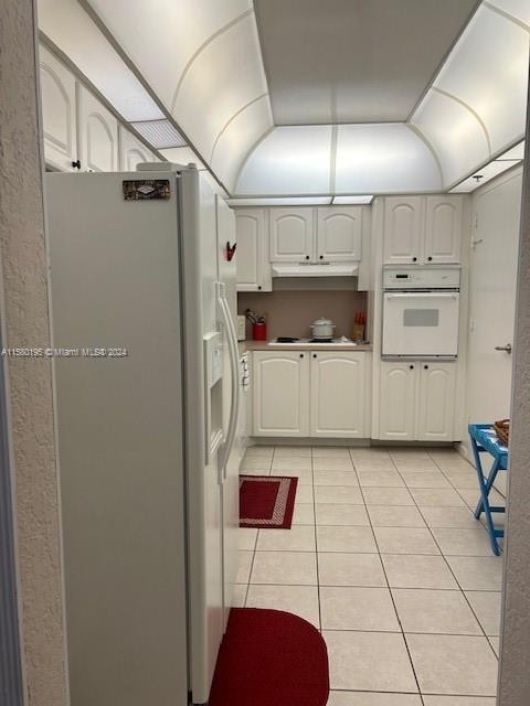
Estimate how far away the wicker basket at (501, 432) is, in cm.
277.1
